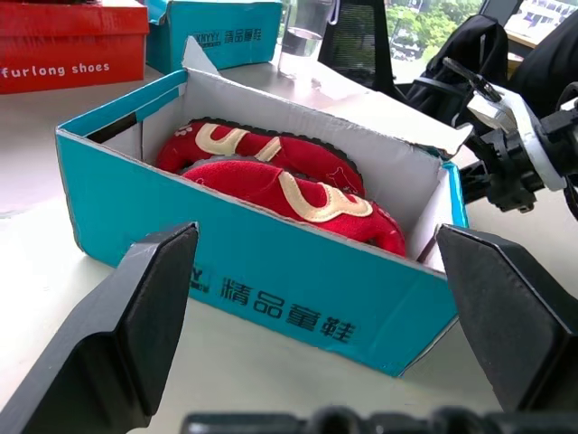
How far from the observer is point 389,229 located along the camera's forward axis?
8.50 inches

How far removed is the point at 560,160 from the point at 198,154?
0.797 feet

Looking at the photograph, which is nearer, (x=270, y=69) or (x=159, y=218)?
(x=159, y=218)

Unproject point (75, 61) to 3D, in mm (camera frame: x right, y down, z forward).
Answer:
(-203, -149, 332)

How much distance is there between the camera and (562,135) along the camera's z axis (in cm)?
23.6

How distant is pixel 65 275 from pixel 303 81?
505 millimetres

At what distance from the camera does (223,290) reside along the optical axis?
7.29 inches

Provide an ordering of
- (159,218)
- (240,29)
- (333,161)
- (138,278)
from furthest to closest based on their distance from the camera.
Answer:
(240,29)
(333,161)
(159,218)
(138,278)

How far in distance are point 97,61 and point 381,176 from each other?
0.983 ft

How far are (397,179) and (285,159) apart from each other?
0.08 m

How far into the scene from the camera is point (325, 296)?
16.8 centimetres

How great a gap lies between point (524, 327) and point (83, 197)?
181 mm

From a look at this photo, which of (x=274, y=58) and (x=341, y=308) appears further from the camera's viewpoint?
(x=274, y=58)

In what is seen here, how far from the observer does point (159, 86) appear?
224 mm

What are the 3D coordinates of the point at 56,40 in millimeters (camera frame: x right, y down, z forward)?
(-206, -159, 310)

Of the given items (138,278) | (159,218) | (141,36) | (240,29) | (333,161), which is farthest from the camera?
(240,29)

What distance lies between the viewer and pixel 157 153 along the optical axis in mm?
243

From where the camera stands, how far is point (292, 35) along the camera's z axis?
566 millimetres

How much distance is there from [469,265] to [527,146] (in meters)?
0.21

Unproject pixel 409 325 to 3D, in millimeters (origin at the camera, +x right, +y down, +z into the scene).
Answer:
(56, 50, 165)

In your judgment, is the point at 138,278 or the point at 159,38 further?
the point at 159,38

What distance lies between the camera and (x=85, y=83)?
35.1 cm

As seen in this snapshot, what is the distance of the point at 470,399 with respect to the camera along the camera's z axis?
186mm
